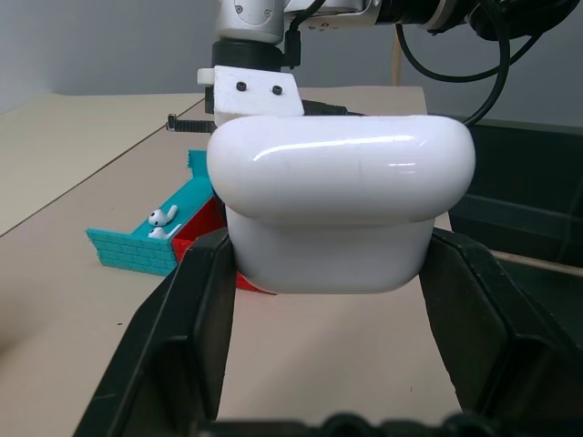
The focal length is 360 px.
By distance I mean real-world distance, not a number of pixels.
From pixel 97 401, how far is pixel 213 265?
0.031 metres

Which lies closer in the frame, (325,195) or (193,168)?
(325,195)

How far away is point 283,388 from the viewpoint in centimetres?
17.3

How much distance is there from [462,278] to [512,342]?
0.055 feet

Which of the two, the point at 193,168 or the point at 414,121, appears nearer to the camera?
the point at 414,121

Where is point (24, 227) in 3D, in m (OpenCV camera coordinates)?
(-0.242, 0.006, 0.319)

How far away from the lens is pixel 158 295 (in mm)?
68

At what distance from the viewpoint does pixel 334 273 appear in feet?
0.288

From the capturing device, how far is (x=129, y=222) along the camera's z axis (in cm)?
31.1

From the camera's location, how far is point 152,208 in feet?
1.083

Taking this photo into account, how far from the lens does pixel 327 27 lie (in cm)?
26.6

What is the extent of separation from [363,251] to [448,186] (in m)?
0.025

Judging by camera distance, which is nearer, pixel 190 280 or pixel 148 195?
pixel 190 280

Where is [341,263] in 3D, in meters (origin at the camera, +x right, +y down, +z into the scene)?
(0.012, 0.010, 0.086)

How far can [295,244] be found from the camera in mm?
83

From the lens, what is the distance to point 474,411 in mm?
69

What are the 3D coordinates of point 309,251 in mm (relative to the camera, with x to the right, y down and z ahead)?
(4, 7, 84)

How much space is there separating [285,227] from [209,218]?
0.192 metres

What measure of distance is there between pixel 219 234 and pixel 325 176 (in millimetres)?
38

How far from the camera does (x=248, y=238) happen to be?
83 mm

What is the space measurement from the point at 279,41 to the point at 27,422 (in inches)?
9.83
